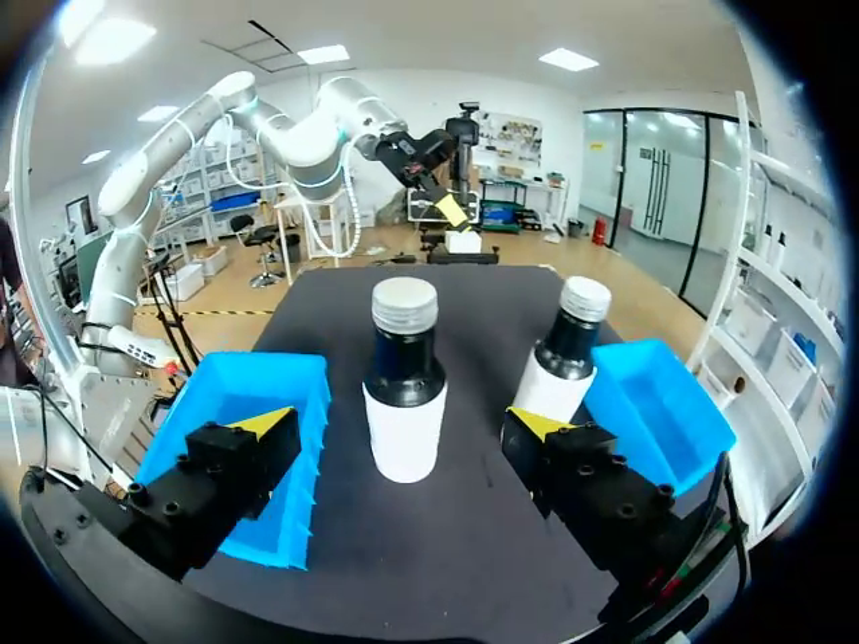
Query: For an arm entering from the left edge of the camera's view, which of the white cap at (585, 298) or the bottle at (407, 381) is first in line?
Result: the bottle
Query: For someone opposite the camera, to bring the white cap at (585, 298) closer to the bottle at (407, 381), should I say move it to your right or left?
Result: right
